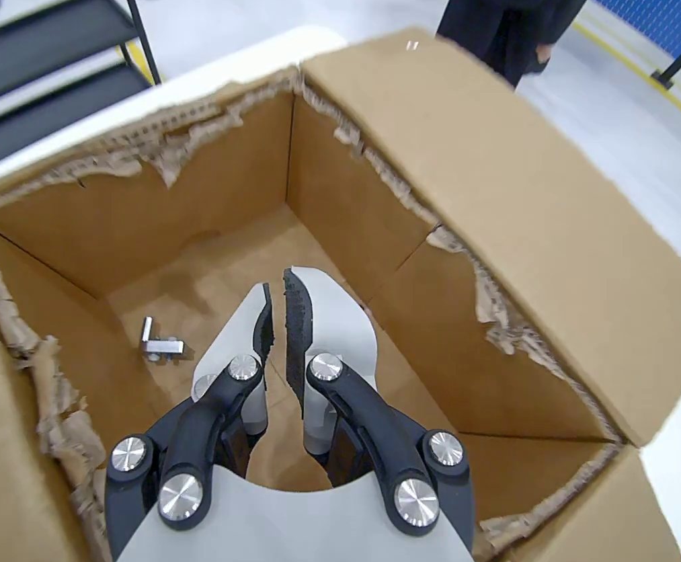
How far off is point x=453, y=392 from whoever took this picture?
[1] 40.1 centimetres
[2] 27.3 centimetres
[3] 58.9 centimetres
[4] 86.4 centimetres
2
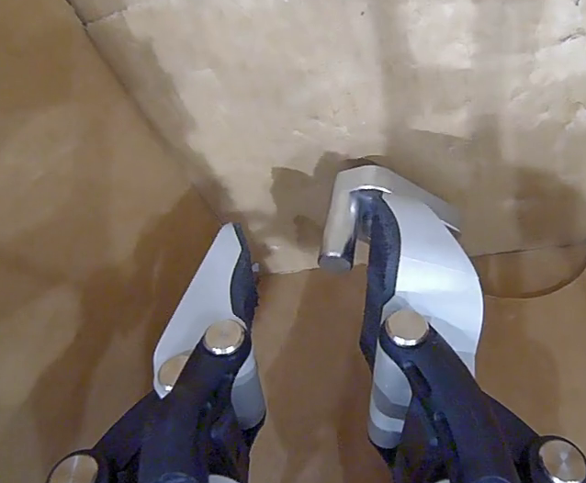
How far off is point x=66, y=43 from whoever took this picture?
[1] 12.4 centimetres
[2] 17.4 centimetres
1
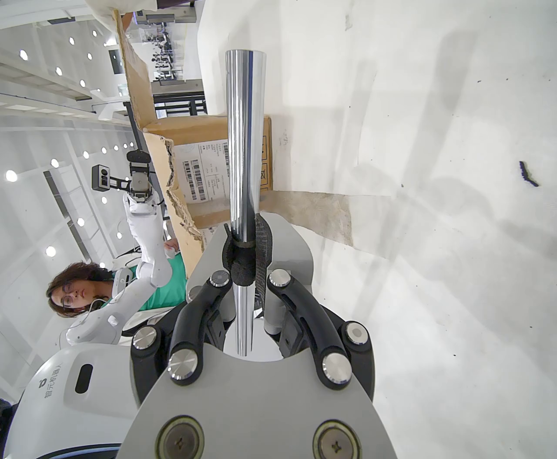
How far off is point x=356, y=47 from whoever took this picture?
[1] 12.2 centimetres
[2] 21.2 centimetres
1
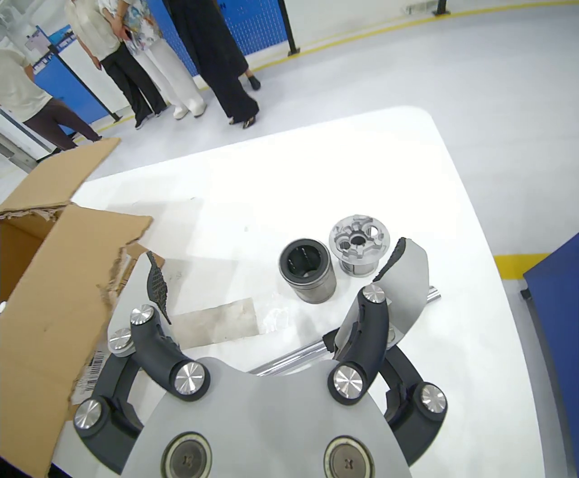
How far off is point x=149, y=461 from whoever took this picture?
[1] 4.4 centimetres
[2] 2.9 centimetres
1
